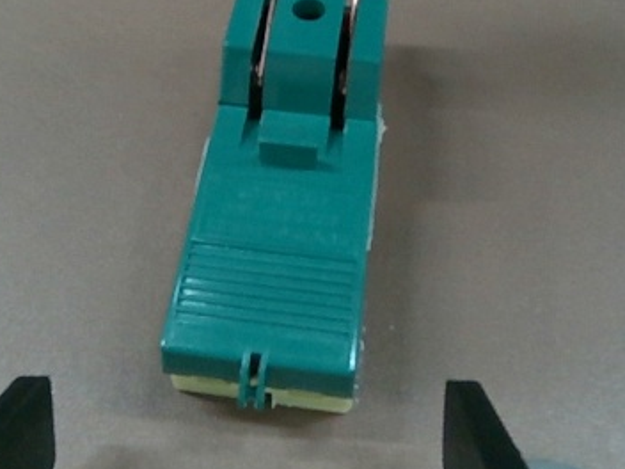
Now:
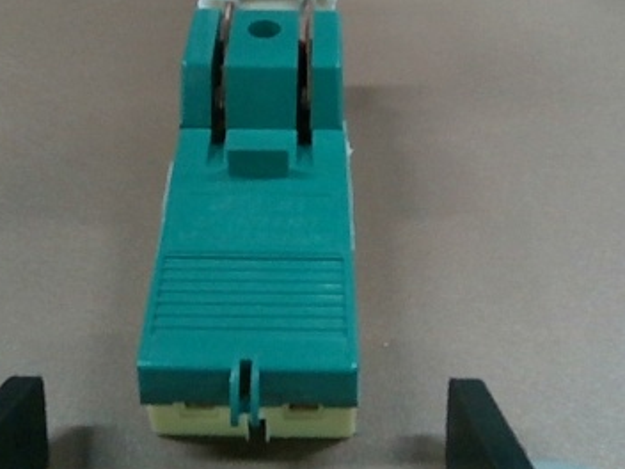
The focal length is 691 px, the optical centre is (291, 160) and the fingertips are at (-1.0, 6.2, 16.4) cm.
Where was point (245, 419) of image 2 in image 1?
[252, 401]
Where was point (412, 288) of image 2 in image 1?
[426, 274]
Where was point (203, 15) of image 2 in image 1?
out of view
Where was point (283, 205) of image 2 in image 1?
[307, 199]
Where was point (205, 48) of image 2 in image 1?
[248, 25]
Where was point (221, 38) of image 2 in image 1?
[266, 9]
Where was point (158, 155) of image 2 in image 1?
[201, 108]
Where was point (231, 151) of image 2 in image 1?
[263, 142]
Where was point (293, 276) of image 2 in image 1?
[308, 274]
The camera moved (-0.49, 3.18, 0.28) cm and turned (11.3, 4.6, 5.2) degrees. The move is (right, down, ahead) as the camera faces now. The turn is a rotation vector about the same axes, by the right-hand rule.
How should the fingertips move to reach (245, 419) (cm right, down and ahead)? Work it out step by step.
In image 1: (252, 401)
Lens distortion: small
Without the rotation = (252, 401) rotated by (-11.3, -4.6, -5.2) degrees = (220, 575)
Parallax in y = 575 - 419 = 156 px
Pixels from centre = 575 - 160 = 415 px
Depth = (focal length * move down - pixels from centre * move ahead) / parallax = (691 * 3.18 - 415 * 0.28) / 156 = (2197.38 - 116.2) / 156 = 2081.18 / 156 = 13.3 cm
Right of the camera = (x - centre x) * depth / focal length = (245 - 291) * 13.3 / 691 = -0.9 cm
Down from the camera = (y - centre y) * depth / focal length = (419 - 160) * 13.3 / 691 = 5.0 cm
Offset = (right, down, depth) - fingertips = (-0.9, 5.0, 13.3) - (-1.0, 6.2, 16.4) = (0.1, -1.2, -3.1) cm
Between the fingers? maybe
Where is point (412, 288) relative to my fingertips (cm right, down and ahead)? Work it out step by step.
In image 1: (426, 274)
Lens distortion: small
Without the rotation = (426, 274) rotated by (-11.3, -4.6, -5.2) degrees = (391, 407)
Parallax in y = 407 - 288 = 119 px
Pixels from centre = 407 - 160 = 247 px
Depth = (focal length * move down - pixels from centre * move ahead) / parallax = (691 * 3.18 - 247 * 0.28) / 119 = (2197.38 - 69.16) / 119 = 2128.22 / 119 = 17.9 cm
Right of the camera = (x - centre x) * depth / focal length = (412 - 291) * 17.9 / 691 = 3.1 cm
Down from the camera = (y - centre y) * depth / focal length = (288 - 160) * 17.9 / 691 = 3.3 cm
Offset = (right, down, depth) - fingertips = (3.1, 3.3, 17.9) - (-1.0, 6.2, 16.4) = (4.1, -2.9, 1.5) cm
Between the fingers? no
